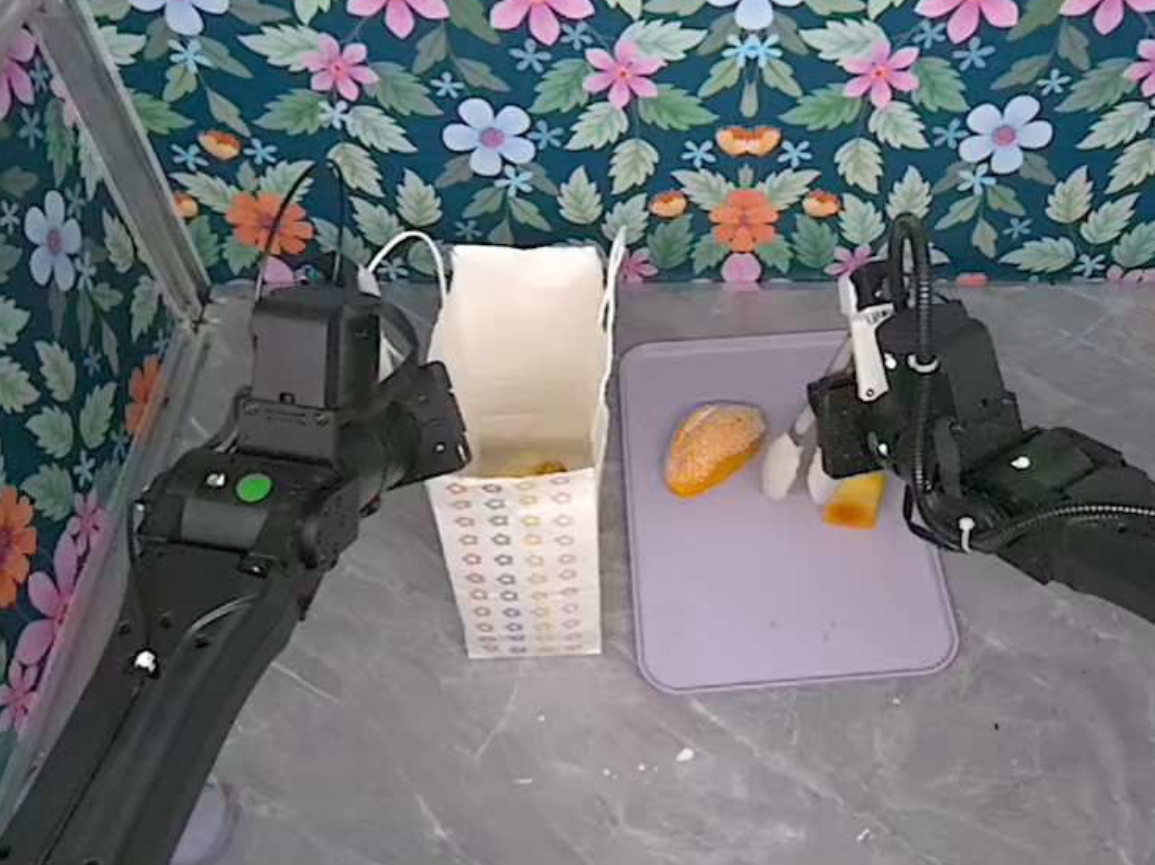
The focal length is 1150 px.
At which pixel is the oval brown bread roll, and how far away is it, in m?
(708, 444), 1.041 m
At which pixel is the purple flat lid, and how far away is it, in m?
(213, 826), 0.860 m
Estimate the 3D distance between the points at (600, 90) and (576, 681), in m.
0.541
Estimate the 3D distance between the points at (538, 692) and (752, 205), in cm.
53.7
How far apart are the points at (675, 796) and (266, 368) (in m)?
0.504
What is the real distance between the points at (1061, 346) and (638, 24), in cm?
53.8
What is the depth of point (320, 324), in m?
0.563
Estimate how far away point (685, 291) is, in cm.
125.5
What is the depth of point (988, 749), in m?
0.921
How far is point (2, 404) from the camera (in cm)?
96.5
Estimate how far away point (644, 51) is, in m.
1.050
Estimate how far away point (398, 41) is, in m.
1.037
